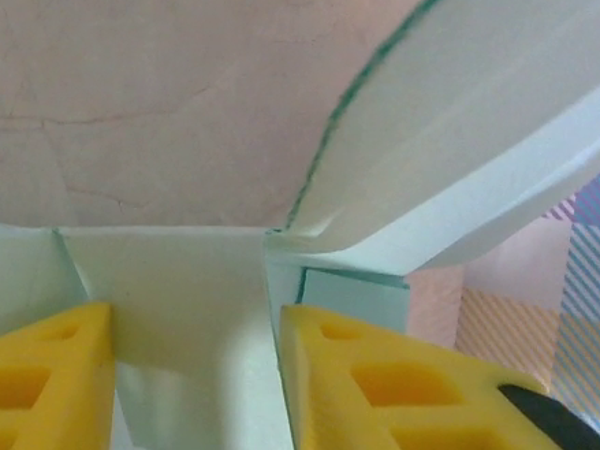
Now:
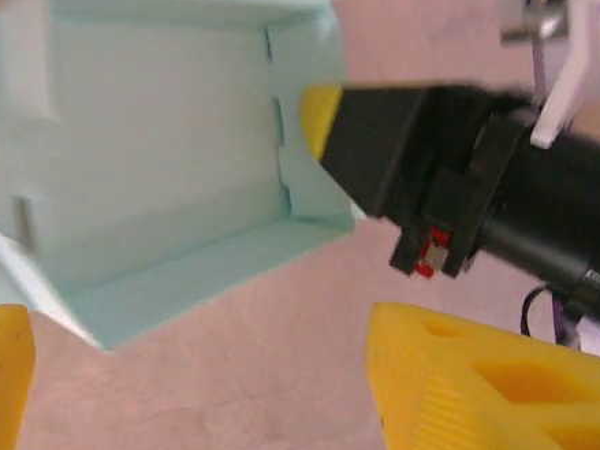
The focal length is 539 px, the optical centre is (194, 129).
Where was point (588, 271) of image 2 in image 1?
out of view
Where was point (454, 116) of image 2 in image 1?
moved
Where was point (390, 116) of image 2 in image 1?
moved
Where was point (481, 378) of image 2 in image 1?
on the gripper
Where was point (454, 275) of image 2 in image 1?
moved
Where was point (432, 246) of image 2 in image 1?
moved
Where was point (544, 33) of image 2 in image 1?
moved
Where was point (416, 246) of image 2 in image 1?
moved
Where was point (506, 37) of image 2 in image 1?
moved
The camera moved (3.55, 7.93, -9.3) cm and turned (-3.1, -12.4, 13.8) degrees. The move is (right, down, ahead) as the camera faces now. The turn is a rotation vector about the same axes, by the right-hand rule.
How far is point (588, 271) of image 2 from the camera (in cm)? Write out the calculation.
Same point in image 1: out of view, so can't triangulate
Depth by eye: about 17.2 cm
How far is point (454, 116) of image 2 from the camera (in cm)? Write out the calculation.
Same point in image 1: it moved, so can't triangulate
Depth by eye: about 19.8 cm
